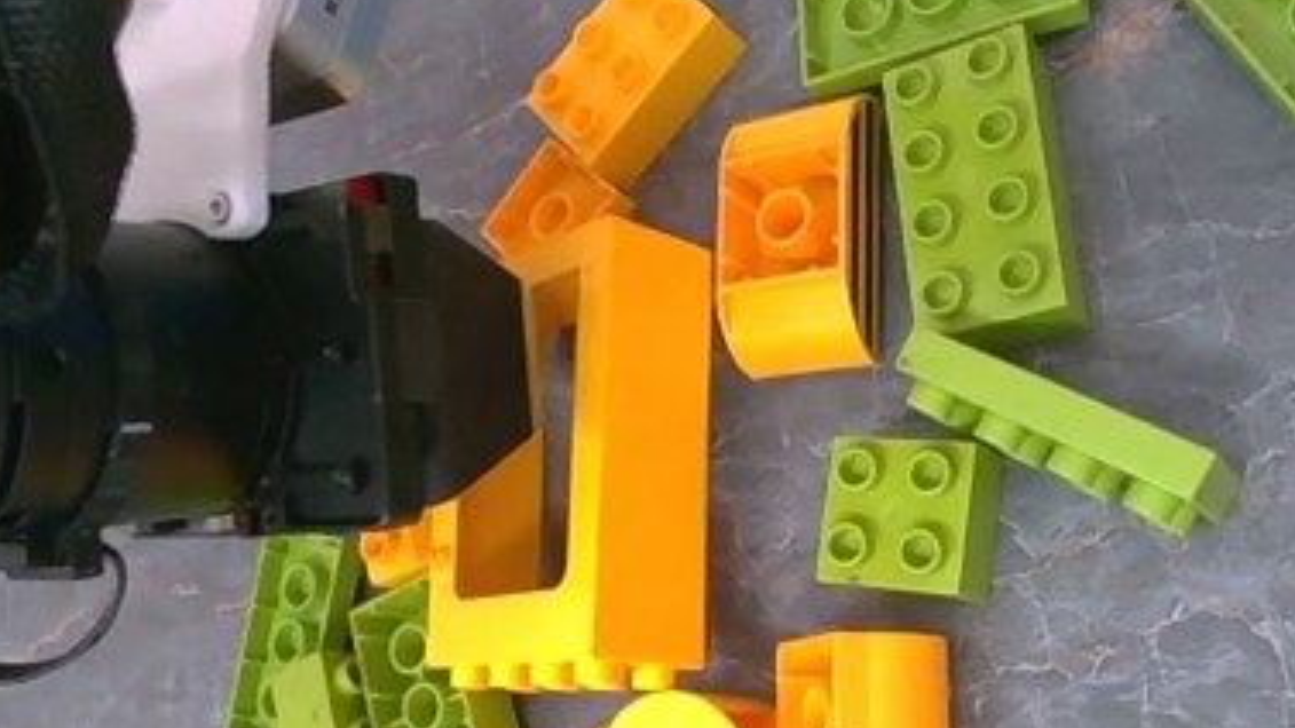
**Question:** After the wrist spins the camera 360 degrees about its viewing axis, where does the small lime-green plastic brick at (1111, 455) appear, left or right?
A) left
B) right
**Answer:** B

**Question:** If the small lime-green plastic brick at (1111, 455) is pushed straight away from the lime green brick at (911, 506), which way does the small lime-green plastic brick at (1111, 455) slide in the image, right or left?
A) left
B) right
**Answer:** B

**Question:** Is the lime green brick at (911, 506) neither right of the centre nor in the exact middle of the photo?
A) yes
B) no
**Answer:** B

